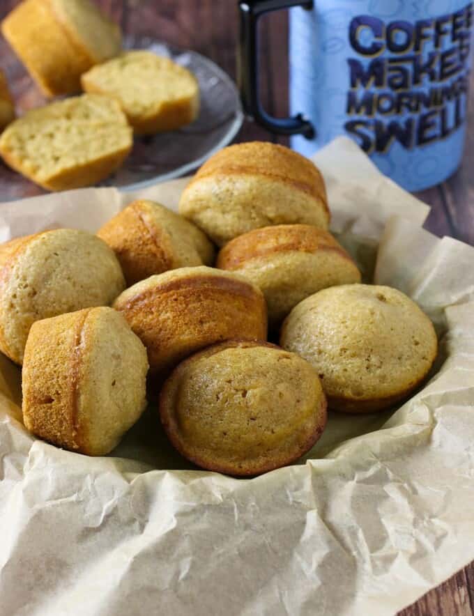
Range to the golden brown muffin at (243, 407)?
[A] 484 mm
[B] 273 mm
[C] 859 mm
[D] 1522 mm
A
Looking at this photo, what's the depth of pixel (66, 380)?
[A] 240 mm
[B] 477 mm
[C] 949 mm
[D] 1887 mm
B
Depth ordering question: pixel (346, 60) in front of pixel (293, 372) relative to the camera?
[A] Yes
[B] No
B
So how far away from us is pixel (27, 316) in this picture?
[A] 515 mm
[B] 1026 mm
A
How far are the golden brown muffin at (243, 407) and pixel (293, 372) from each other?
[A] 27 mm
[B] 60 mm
A
